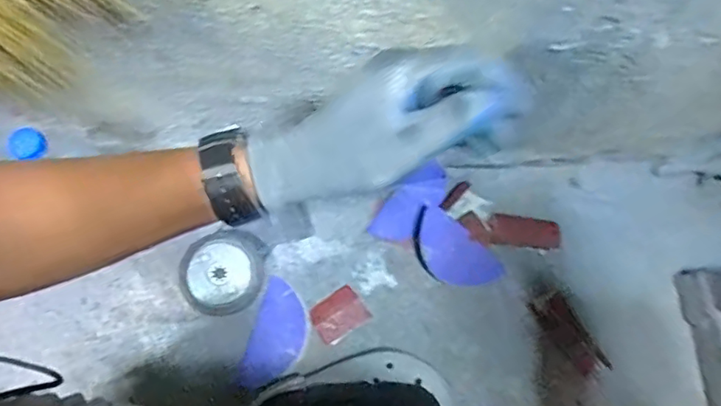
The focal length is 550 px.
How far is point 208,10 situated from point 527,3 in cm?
25.9

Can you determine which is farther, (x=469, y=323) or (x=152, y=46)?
(x=469, y=323)

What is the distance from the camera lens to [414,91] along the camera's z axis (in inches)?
12.71

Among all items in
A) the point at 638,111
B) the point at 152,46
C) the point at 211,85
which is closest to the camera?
the point at 152,46

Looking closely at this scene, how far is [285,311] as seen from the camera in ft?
2.42

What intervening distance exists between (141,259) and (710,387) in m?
0.76

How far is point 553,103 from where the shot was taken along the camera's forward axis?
61.2 cm

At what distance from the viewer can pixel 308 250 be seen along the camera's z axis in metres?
0.77

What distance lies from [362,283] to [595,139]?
1.201ft

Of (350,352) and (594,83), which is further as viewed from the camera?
(350,352)

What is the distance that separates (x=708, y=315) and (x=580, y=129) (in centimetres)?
30.0

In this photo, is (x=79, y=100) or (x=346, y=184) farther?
(x=79, y=100)

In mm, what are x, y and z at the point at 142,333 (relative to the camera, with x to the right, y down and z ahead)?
(-289, 172, 730)

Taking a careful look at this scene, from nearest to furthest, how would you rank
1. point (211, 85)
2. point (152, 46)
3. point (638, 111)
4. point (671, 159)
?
point (152, 46) < point (211, 85) < point (638, 111) < point (671, 159)

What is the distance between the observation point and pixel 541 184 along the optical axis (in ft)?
2.63

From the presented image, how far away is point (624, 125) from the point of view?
690mm

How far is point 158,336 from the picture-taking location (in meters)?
0.73

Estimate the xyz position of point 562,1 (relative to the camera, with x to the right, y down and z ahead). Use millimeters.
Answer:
(166, -165, 452)

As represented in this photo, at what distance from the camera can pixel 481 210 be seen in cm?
78.6

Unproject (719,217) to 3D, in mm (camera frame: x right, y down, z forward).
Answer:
(524, 21, 803)

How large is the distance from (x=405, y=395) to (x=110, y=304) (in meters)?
0.41

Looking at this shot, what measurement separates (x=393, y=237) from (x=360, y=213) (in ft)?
0.19

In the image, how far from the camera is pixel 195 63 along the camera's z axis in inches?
20.11
